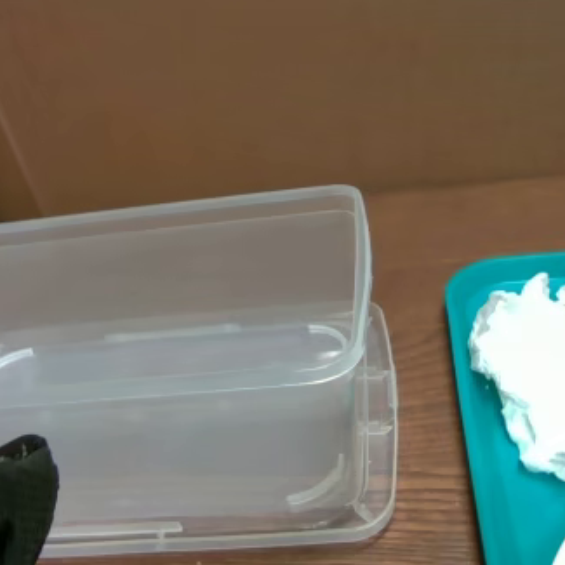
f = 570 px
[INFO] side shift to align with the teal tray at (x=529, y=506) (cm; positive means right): 9.4
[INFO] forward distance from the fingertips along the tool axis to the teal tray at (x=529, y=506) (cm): 11.5
